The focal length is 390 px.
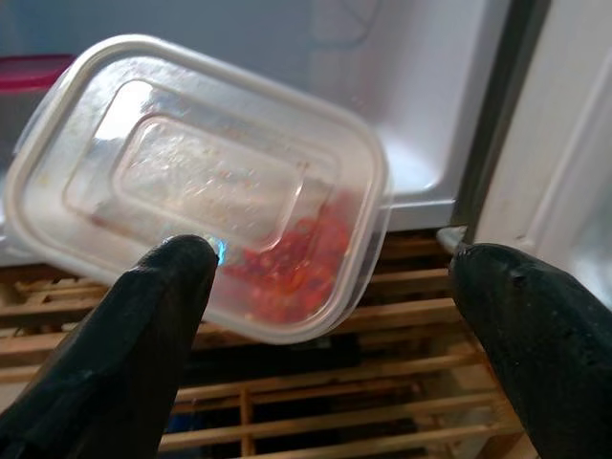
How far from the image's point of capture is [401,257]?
29.2 cm

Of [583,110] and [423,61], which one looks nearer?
[583,110]

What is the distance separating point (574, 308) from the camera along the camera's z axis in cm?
6.3

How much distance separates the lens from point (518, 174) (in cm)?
20.9

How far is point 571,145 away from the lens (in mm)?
176

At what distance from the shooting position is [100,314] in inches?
2.50

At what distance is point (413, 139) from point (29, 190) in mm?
262

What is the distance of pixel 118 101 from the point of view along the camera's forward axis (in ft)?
0.687

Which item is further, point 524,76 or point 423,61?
point 423,61

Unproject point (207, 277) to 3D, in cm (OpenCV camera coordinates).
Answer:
(-2.5, 1.3, 9.8)

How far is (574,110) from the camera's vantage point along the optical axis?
172mm

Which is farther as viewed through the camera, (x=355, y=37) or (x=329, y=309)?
(x=355, y=37)

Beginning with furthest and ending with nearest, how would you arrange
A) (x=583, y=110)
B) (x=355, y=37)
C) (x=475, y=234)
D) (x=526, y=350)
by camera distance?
(x=355, y=37), (x=475, y=234), (x=583, y=110), (x=526, y=350)

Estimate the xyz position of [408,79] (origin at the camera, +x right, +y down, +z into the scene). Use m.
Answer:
(0.084, -0.121, 0.318)

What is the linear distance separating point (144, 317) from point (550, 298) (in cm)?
6.9

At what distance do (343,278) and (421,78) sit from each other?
18.5cm

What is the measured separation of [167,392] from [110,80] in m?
0.195

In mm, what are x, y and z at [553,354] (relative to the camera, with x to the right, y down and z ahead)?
(43, 22, 66)

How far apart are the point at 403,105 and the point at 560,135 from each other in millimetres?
166

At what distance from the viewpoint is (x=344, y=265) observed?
0.202 m

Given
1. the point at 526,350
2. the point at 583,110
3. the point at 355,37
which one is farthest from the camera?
the point at 355,37

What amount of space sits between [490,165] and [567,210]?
0.231 feet

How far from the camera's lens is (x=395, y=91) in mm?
343
